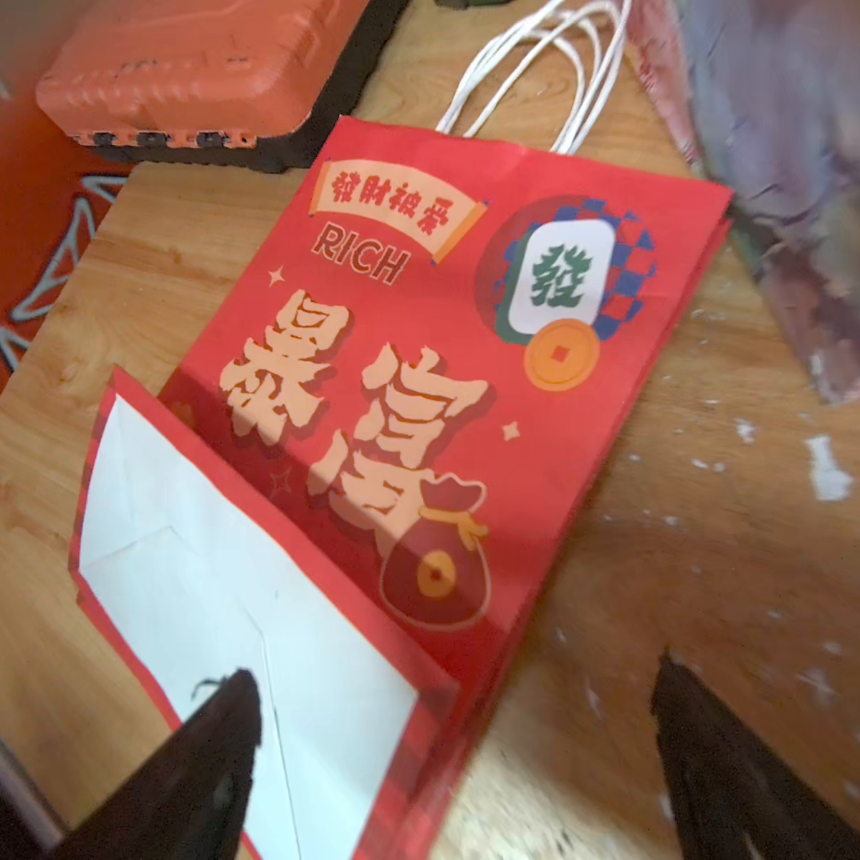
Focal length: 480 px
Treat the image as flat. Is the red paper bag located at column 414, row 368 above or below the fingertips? above
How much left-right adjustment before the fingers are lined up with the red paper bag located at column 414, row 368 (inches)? left 0.9 in
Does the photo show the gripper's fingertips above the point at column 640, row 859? yes
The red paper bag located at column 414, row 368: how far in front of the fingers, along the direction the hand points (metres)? 0.135 m
